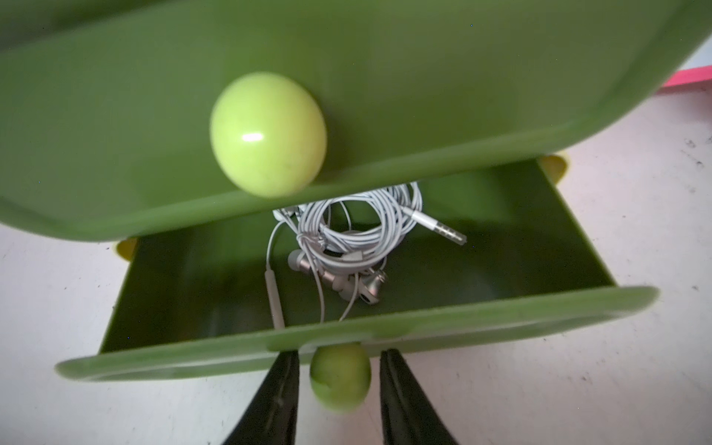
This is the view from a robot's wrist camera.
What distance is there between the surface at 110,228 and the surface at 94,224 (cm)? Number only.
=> 0.4
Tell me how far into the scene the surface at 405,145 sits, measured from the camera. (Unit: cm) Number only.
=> 7.0
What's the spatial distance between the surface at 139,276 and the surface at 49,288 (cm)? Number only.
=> 14.4
